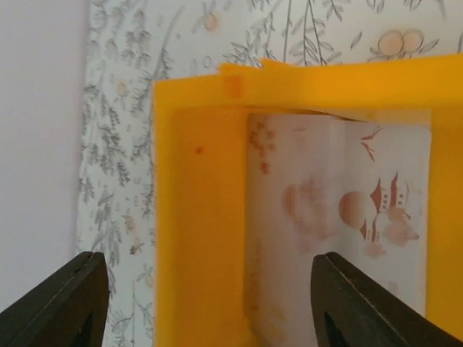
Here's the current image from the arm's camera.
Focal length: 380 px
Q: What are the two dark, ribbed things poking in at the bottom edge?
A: Gripper fingers
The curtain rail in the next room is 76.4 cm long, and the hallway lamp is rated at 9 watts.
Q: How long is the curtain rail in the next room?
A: 76.4 cm
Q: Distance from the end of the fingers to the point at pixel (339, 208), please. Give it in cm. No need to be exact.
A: 5 centimeters
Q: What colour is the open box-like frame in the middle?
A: Orange-yellow
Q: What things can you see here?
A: There is an open box-like frame, a pale surface with a printed pattern, and part of a gripper.
